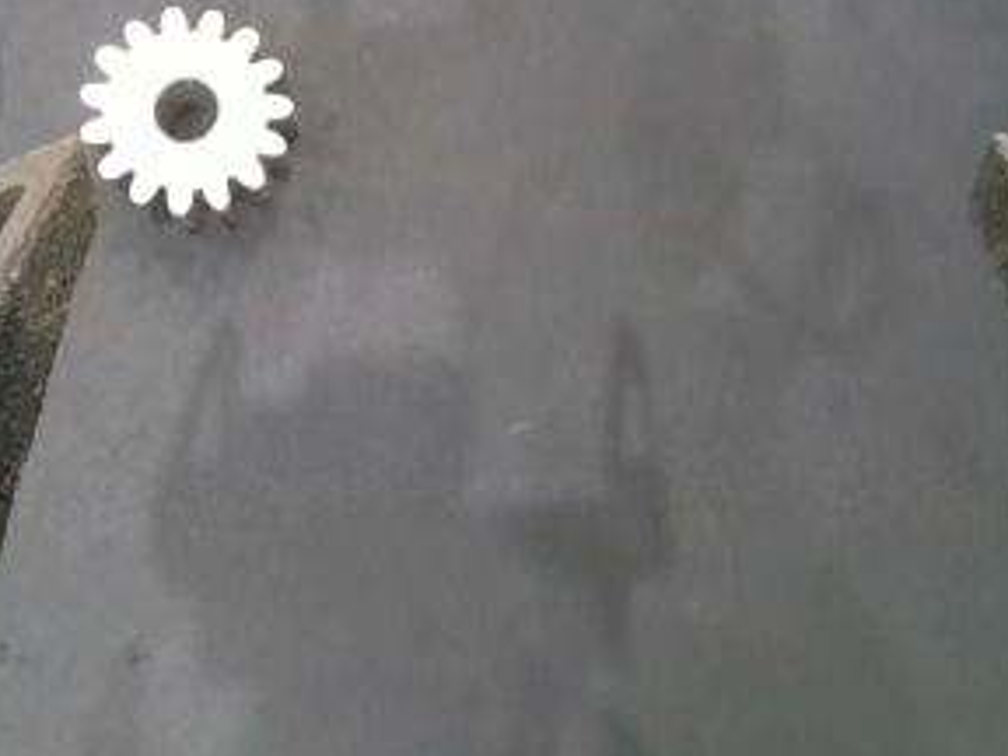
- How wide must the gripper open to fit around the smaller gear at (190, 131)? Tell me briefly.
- The smaller gear at (190, 131): about 50 mm.
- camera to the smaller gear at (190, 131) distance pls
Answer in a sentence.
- It's roughly 291 mm from the lens.
